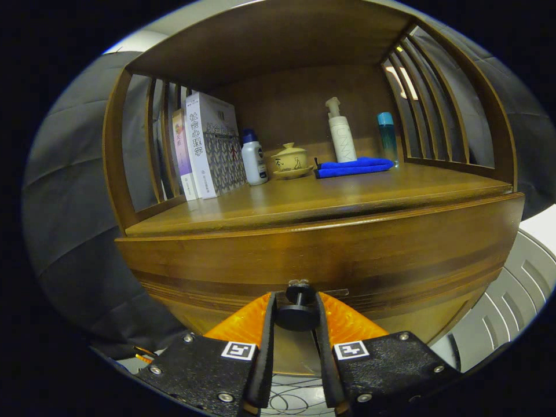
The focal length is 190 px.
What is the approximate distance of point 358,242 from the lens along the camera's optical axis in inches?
5.35

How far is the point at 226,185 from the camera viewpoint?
368 mm

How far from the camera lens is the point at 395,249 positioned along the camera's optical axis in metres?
0.131

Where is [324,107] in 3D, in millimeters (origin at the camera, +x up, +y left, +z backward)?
(303, -112, -416)

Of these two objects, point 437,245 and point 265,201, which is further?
point 265,201

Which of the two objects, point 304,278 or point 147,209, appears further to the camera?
point 147,209

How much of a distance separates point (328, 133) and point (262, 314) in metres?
0.467

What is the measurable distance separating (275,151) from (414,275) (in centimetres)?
44.3

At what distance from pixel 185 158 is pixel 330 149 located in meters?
0.344

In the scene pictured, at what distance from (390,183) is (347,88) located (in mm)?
389

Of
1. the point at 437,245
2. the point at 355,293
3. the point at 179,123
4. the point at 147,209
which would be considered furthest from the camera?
the point at 179,123

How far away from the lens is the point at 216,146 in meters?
0.349

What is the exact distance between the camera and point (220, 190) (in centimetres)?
34.6

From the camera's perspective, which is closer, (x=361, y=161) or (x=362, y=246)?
(x=362, y=246)

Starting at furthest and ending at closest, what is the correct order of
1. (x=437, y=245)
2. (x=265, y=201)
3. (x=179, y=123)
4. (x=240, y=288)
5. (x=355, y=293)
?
(x=179, y=123) > (x=265, y=201) > (x=240, y=288) > (x=355, y=293) > (x=437, y=245)

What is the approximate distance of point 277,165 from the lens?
14.80 inches

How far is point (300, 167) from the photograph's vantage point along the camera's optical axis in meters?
0.365

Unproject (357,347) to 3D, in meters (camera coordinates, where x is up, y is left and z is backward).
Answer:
(-0.068, -0.032, -0.054)

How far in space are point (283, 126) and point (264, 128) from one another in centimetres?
5.0

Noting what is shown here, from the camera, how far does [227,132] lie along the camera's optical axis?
1.296ft

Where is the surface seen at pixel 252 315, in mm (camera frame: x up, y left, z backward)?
(-79, 18, -104)

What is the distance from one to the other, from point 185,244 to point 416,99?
0.506 meters

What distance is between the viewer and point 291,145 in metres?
0.381
